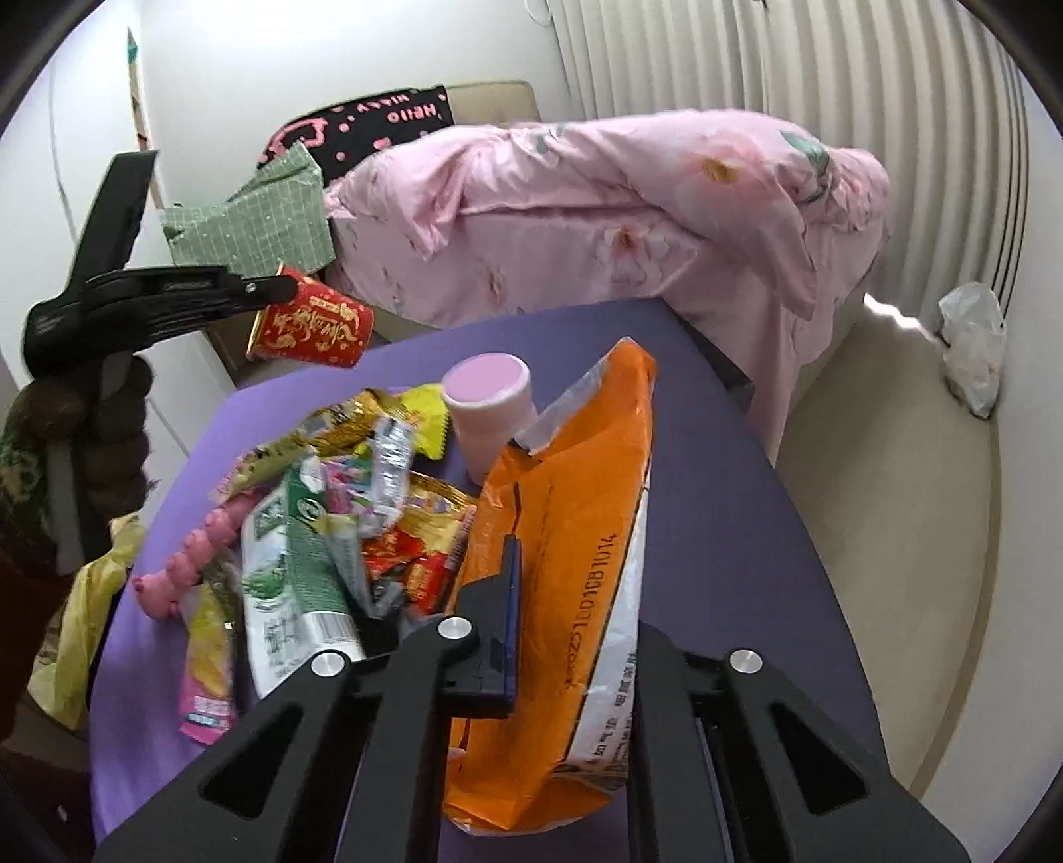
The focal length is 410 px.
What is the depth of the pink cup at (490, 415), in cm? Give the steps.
True size ≈ 4.5 cm
Opposite edges: (453, 428), (532, 402)
Size in the image = √((532 - 453)² + (428 - 402)²) = 83 px
Distance = focal length × true size / size in the image = 410 × 4.5 / 83 = 22.2 cm
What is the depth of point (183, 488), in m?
0.312
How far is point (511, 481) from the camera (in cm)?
14.2
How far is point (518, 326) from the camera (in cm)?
39.6
